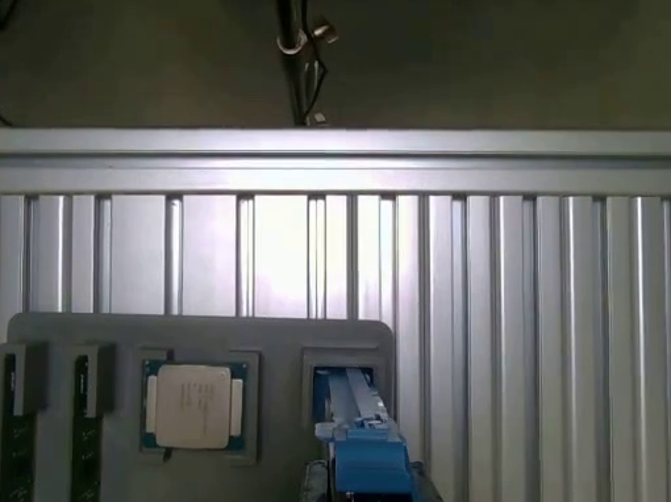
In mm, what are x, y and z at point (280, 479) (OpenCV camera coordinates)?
(-29, 119, 264)

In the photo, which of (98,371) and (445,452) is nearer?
(98,371)

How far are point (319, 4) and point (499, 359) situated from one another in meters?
1.058

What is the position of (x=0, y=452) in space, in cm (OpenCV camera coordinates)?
(-16.3, 9.8, 24.1)

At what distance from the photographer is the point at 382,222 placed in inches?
11.41

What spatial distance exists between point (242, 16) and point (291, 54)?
77.4 centimetres

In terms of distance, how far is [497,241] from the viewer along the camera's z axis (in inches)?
11.50

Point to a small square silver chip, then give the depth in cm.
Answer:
[194,404], 25.4 cm

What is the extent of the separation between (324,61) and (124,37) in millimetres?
441

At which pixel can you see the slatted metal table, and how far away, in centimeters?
[561, 323], 28.9 centimeters

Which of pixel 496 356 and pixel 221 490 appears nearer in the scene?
pixel 221 490

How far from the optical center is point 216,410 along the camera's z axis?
0.832 feet

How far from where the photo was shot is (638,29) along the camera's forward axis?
1192mm

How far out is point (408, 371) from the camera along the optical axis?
0.925 feet

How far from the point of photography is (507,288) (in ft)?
0.948

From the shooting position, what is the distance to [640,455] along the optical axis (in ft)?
0.930

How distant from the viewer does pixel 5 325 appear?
27.4cm

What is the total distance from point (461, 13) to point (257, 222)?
3.489 feet

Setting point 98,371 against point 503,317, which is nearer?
point 98,371
